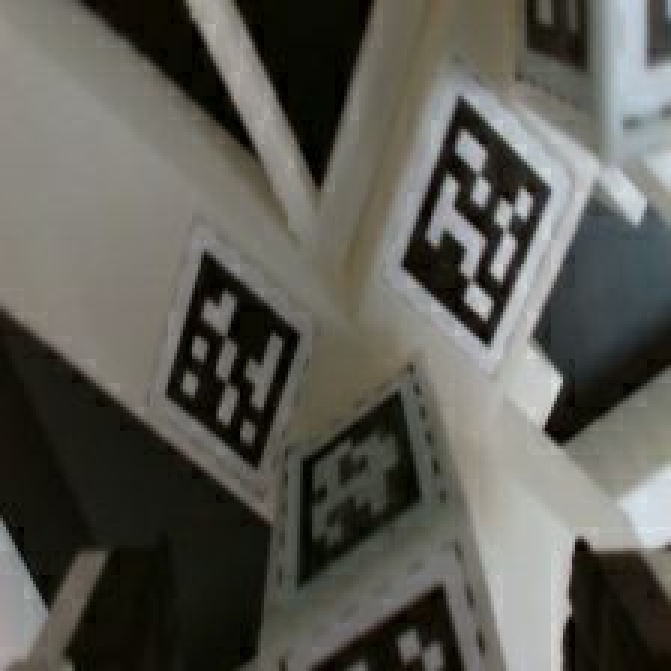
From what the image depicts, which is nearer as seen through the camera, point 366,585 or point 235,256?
point 366,585

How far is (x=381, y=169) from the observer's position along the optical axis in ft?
0.30

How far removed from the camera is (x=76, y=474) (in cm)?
18.5

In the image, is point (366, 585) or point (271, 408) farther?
point (271, 408)

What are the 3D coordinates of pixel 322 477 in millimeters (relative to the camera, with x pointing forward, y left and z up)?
(83, 3, -15)

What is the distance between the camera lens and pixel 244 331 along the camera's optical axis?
0.299 ft

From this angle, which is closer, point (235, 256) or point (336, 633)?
point (336, 633)

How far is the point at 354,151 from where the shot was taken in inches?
3.65

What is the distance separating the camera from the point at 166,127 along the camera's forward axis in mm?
88

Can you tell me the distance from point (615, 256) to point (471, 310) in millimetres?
125

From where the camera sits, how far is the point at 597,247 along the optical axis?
184mm

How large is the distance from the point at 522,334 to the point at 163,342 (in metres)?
0.07

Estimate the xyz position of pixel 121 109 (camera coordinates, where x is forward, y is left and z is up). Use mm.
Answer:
(83, 38, 22)

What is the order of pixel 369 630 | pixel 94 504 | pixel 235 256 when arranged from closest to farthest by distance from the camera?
pixel 369 630 < pixel 235 256 < pixel 94 504

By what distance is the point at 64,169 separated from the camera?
0.275 feet

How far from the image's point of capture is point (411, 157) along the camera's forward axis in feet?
0.28

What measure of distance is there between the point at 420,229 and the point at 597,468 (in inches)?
5.45

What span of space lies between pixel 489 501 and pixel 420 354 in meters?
0.03

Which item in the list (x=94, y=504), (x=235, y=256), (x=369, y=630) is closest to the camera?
(x=369, y=630)

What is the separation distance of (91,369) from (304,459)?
0.04 metres

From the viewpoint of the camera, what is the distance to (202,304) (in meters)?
0.09

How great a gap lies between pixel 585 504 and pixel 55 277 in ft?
0.38

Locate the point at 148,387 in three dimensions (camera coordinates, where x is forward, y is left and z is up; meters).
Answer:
(0.093, 0.038, -0.006)
